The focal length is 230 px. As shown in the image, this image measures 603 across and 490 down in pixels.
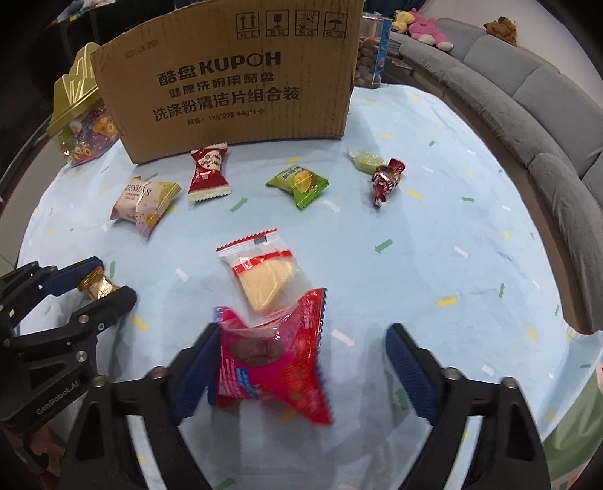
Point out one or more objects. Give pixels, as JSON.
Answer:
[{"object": "red plastic snack packet", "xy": [271, 357]}]

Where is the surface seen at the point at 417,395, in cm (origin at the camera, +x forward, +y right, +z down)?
(7.2, 4.4, 5.3)

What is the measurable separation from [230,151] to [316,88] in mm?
100

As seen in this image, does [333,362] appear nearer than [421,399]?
No

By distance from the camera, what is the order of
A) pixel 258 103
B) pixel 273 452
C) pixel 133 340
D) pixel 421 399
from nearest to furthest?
pixel 421 399 → pixel 273 452 → pixel 133 340 → pixel 258 103

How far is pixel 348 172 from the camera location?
189mm

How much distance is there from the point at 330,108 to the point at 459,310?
0.644 feet

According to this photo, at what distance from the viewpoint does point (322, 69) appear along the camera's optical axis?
141 millimetres

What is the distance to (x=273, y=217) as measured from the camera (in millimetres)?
163

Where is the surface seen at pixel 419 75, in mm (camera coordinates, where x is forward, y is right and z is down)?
(1015, 743, -1199)

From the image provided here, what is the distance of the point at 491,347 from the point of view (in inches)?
4.64

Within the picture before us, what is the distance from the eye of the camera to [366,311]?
133 millimetres

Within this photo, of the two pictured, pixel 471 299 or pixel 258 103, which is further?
pixel 258 103

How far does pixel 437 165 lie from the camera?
0.205 m

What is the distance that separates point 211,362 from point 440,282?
0.491ft

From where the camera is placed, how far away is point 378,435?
97 millimetres

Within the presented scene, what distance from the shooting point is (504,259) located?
0.500 ft

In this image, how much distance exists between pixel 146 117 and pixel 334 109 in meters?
0.177
